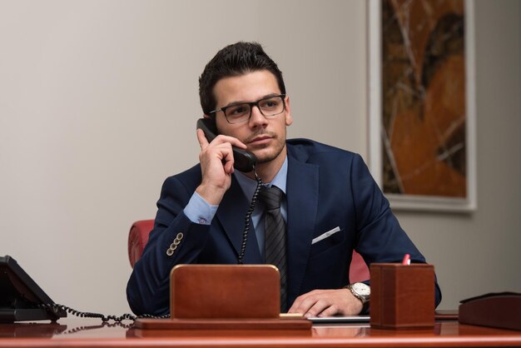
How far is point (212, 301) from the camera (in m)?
4.014
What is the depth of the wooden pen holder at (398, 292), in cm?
408.9
